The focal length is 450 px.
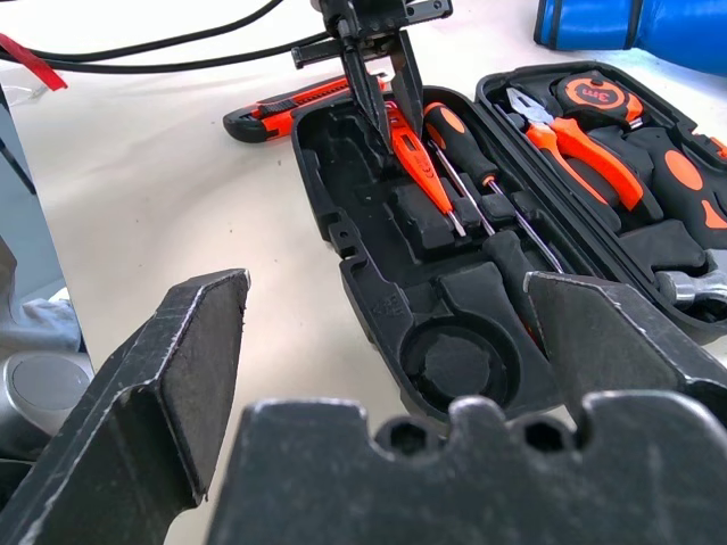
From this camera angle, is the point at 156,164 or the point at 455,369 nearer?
the point at 455,369

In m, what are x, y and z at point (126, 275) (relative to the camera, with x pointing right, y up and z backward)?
(-0.137, -0.002, -0.255)

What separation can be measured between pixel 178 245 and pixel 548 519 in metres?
0.27

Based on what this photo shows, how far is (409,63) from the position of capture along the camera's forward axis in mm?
286

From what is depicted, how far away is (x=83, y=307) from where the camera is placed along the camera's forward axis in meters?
0.24

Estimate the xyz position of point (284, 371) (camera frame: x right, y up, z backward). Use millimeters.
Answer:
(-39, -49, -221)

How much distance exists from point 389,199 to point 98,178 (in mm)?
201

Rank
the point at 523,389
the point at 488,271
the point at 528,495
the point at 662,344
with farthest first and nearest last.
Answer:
the point at 488,271 → the point at 523,389 → the point at 662,344 → the point at 528,495

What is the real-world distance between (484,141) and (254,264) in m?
0.18

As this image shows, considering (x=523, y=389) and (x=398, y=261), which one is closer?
(x=523, y=389)

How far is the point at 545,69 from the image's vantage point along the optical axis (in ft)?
1.17

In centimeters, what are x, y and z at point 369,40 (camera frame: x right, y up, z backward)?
(0.4, 14.4, -27.4)

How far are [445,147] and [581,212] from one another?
0.10 m

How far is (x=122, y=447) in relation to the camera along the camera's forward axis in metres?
0.06

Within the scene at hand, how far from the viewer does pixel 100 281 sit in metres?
0.25

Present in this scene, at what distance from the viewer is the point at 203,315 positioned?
7.3 cm

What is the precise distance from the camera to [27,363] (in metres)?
0.36

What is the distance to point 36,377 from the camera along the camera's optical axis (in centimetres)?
35.6

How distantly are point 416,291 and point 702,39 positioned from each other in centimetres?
31.5

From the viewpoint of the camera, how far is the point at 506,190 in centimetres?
29.0

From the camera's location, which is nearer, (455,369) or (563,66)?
(455,369)

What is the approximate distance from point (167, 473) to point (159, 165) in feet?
0.96

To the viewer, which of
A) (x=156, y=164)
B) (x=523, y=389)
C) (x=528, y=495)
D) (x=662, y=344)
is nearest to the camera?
(x=528, y=495)
